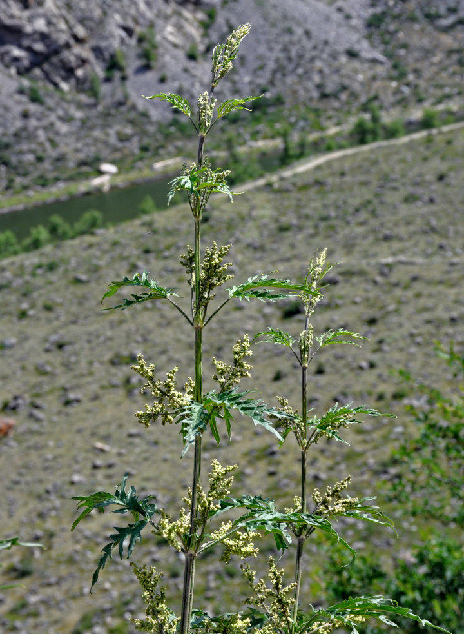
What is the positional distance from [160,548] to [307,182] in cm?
2641

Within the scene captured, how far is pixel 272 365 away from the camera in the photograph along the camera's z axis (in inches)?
814

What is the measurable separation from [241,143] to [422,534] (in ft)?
219

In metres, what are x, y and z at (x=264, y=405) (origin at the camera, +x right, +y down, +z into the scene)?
(0.11, 0.29, 2.13)

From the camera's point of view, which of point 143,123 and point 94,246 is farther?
point 143,123

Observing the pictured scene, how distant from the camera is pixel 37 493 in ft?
54.6

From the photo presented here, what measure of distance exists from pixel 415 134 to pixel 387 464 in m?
37.6

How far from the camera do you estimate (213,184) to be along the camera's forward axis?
2155 mm

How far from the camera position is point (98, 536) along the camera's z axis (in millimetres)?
15013

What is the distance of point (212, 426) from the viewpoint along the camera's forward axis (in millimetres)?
2132

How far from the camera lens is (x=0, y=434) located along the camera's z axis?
1916 cm

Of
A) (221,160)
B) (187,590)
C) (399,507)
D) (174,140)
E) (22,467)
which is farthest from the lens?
(174,140)

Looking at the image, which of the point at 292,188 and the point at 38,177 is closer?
the point at 292,188

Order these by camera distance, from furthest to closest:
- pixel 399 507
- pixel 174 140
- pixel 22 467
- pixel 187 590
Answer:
1. pixel 174 140
2. pixel 22 467
3. pixel 399 507
4. pixel 187 590

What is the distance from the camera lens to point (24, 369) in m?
22.8

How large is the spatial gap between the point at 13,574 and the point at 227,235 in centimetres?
1954

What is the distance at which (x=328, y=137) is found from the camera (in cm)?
6886

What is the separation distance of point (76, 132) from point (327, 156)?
43137 millimetres

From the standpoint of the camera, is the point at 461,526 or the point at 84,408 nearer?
the point at 461,526

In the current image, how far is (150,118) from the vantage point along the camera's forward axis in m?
79.7

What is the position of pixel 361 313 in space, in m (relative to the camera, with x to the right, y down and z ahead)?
(4.55, -0.14, 22.67)

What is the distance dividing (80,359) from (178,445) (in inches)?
263

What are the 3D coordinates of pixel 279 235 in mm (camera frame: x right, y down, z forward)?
(2216, -3830, 30094)
